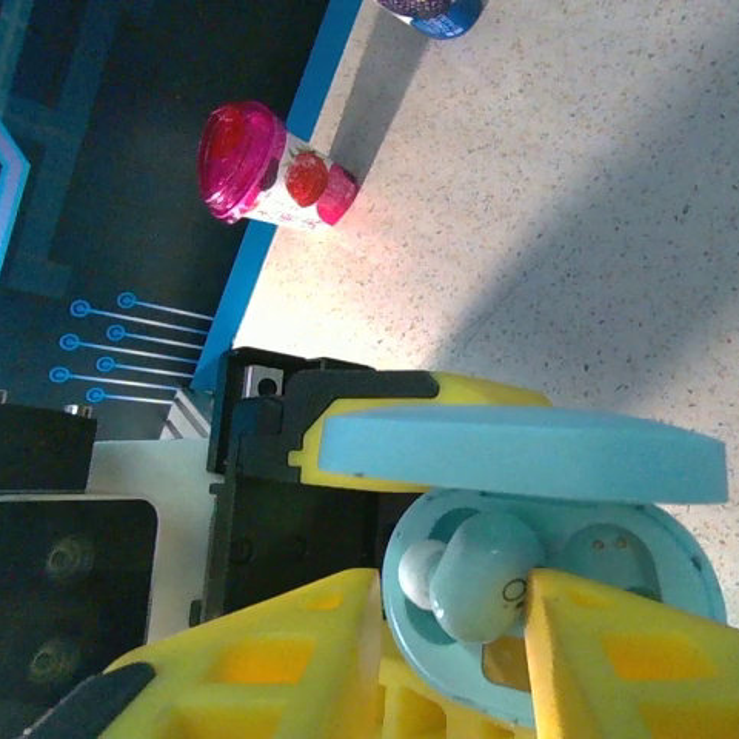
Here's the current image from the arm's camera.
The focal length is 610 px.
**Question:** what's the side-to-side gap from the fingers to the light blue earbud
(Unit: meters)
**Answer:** right by 0.004 m

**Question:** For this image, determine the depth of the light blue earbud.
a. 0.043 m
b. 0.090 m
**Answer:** b

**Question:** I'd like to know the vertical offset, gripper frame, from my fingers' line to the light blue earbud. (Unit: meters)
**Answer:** up by 0.005 m

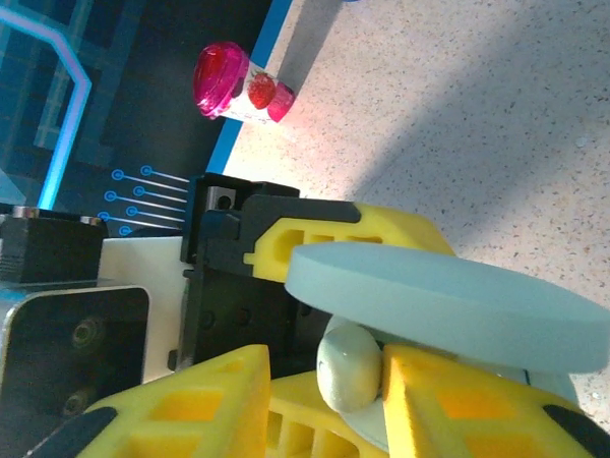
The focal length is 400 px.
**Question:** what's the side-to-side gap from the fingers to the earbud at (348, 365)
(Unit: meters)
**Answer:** right by 0.005 m

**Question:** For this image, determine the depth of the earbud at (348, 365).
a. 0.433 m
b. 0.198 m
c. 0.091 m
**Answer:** c

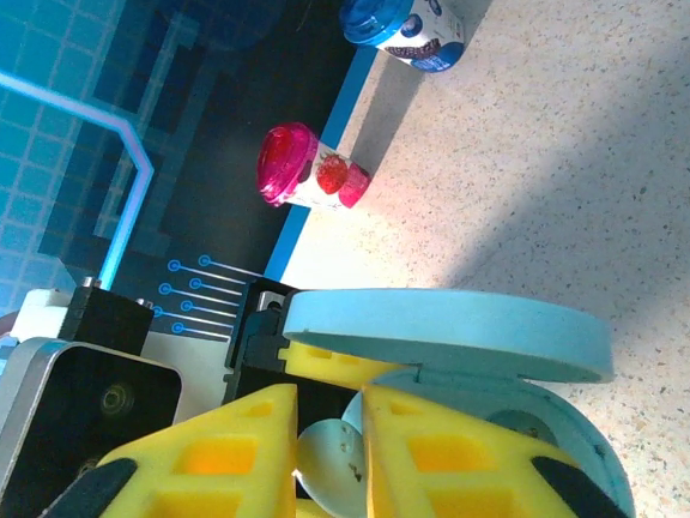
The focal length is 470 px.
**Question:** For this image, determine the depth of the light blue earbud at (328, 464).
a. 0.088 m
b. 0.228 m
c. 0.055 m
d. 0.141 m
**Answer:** a

